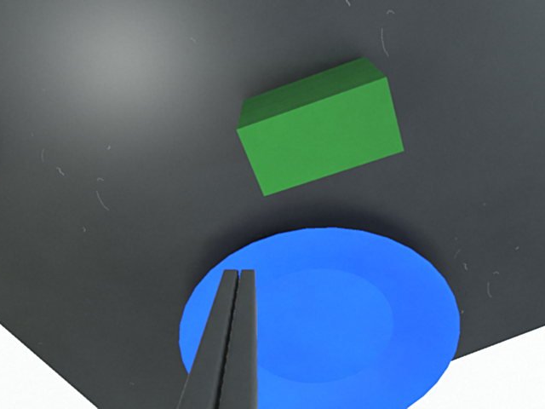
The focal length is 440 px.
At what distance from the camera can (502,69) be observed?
10.52 inches

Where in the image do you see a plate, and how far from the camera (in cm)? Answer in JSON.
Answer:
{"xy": [338, 320], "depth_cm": 35.8}

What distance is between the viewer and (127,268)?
0.338m

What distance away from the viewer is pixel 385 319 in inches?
14.04

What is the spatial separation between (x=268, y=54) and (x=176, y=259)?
165 mm

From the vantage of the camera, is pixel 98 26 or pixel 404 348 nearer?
pixel 98 26

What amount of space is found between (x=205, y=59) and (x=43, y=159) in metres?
0.131

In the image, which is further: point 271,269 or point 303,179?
point 271,269

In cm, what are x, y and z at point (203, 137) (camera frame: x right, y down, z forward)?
(-4.5, -4.4, 28.9)

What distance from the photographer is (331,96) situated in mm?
218

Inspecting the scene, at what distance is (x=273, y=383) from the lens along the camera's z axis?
389mm

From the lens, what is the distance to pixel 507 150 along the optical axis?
0.958ft

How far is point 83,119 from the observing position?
0.283 metres

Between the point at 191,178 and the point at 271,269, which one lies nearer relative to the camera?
the point at 191,178

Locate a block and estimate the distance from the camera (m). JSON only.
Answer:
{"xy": [319, 126], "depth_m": 0.225}

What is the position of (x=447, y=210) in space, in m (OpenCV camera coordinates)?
(0.126, 0.005, 0.314)

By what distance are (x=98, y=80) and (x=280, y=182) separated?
132 mm

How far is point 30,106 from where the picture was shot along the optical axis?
27.9 cm

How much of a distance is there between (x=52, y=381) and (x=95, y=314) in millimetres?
95
